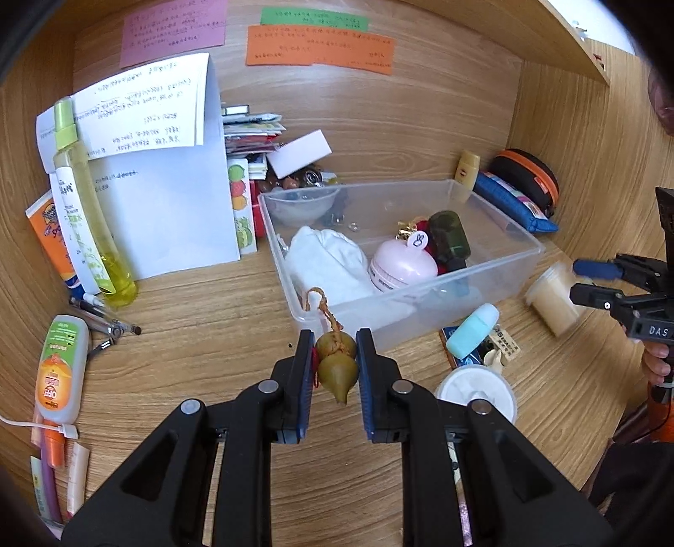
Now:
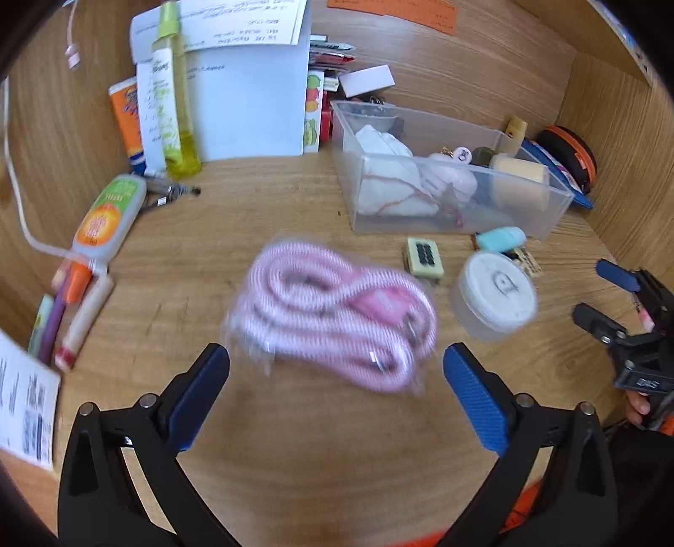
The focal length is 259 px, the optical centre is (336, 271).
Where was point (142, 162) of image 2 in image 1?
[79, 286]
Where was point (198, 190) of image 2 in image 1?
[138, 328]
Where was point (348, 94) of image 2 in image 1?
[279, 175]
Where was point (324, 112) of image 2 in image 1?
[256, 206]
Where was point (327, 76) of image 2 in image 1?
[251, 162]
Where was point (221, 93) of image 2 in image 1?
[138, 204]
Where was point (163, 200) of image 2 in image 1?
[107, 343]
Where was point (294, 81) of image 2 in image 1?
[212, 180]
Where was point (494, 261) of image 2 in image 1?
[467, 379]
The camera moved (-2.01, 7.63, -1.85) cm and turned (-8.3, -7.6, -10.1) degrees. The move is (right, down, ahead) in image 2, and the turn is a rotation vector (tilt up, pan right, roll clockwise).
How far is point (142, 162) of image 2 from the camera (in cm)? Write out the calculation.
Same point in image 1: (79, 286)
Lens distortion: too large to triangulate
Depth: about 23.7 cm
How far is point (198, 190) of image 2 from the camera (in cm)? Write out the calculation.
Same point in image 1: (138, 328)
Lens distortion: too large to triangulate
Depth: about 22.7 cm
